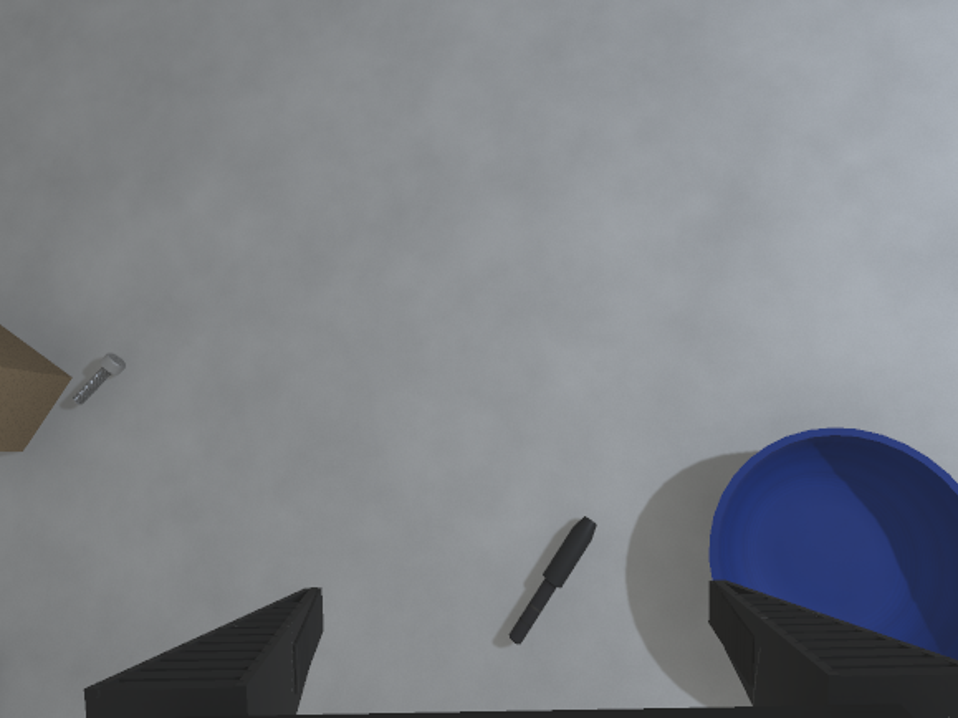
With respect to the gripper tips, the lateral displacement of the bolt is 20 cm to the left.
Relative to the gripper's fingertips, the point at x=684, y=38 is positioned 10 cm to the right, 19 cm up and 19 cm forward.
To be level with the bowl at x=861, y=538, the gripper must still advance 11 cm.
